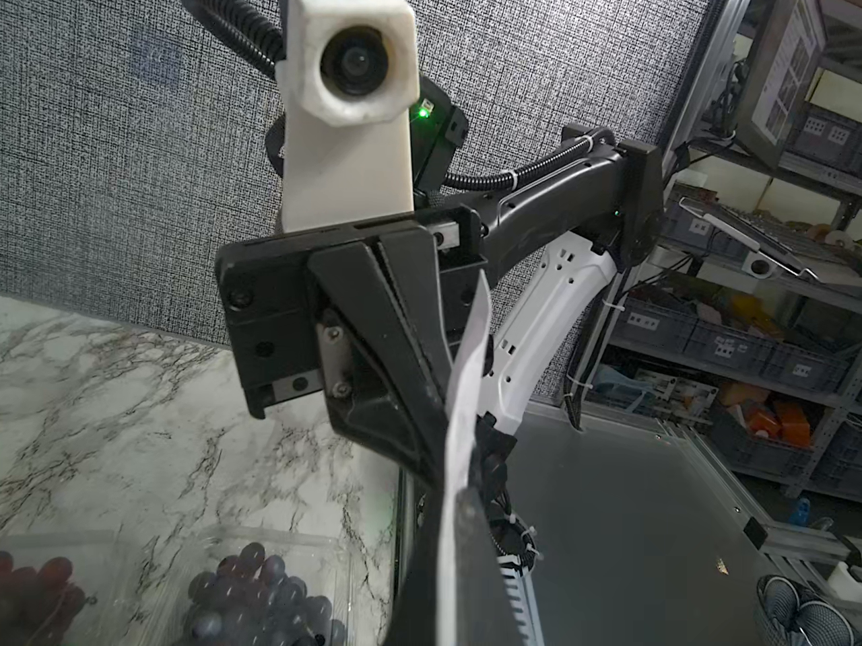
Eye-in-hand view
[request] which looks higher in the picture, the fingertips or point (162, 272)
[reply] point (162, 272)
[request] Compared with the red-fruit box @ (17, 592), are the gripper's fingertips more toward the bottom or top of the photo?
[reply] top
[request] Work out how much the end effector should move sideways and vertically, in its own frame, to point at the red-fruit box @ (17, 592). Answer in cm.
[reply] left: 25.8, down: 20.4
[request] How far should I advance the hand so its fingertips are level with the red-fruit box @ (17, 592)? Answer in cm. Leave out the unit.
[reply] 9.5
